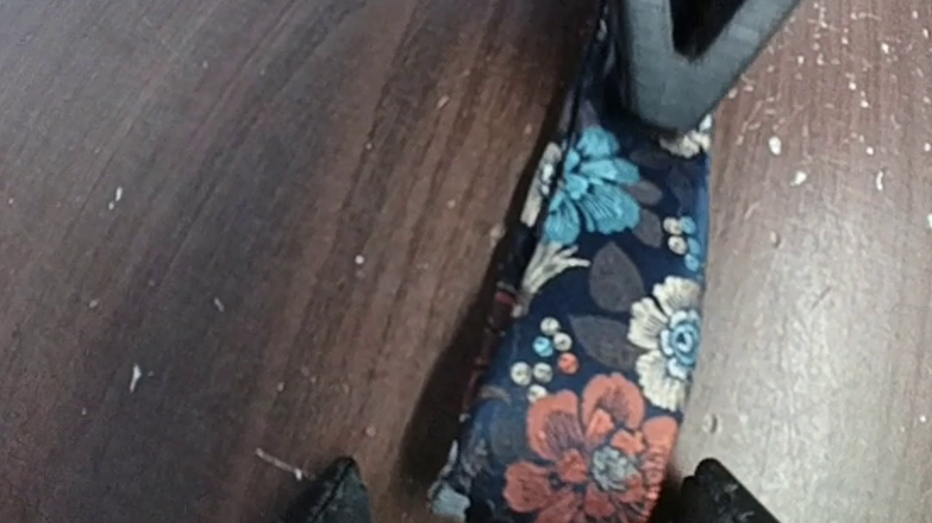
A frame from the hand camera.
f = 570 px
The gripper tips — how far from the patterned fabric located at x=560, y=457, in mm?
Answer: Approximately 18 mm.
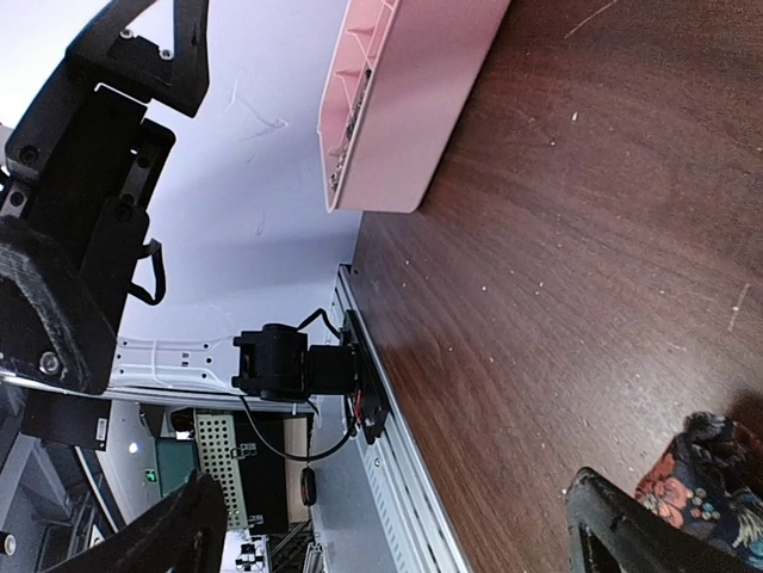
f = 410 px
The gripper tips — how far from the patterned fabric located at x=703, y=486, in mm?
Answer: Approximately 91 mm.
